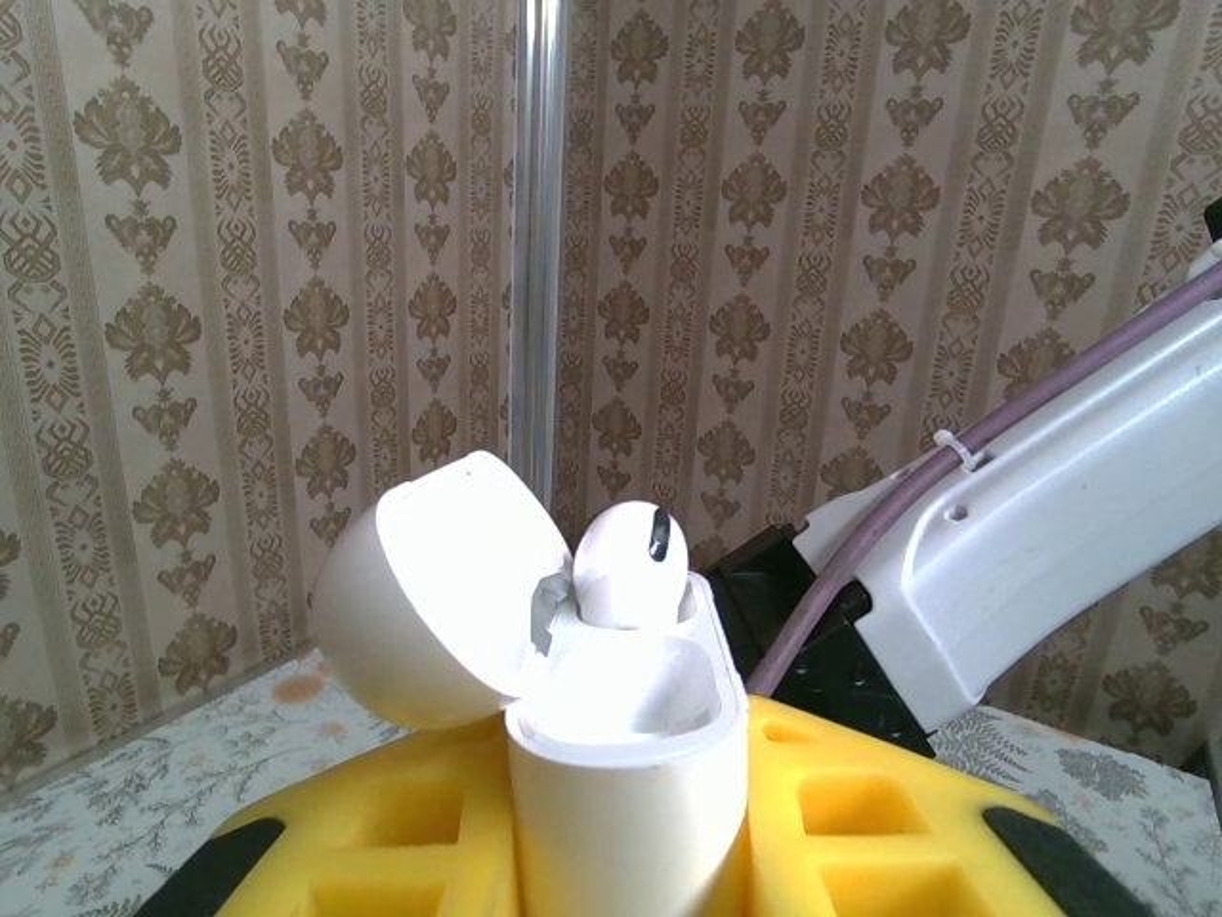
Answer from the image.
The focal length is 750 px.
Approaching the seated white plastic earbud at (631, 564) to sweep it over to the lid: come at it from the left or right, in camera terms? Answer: right
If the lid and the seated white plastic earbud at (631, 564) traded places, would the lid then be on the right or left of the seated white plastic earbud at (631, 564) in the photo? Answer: right
